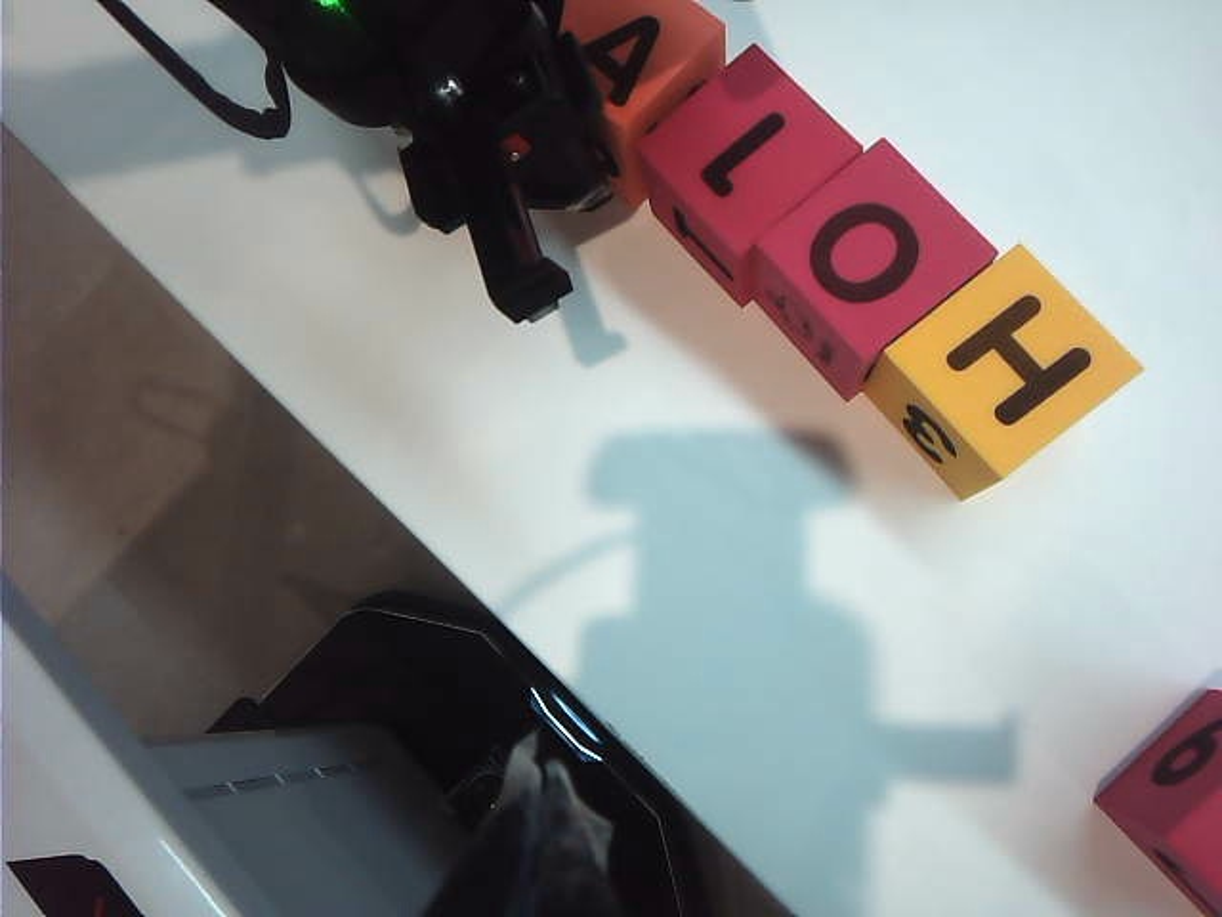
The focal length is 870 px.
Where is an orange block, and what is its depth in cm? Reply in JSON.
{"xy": [652, 48], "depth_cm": 27.7}
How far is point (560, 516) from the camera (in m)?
0.310
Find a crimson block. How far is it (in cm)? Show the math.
Position in the image: (739, 153)
Edges: (680, 105), (785, 210)
Apparent size = √((785 - 680)² + (210 - 105)²) = 148 px
Physical size ≈ 4.8 cm
Distance = focal length × physical size / apparent size = 870 × 4.8 / 148 = 28.2 cm
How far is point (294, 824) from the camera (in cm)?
60.9
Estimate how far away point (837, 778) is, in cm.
28.2
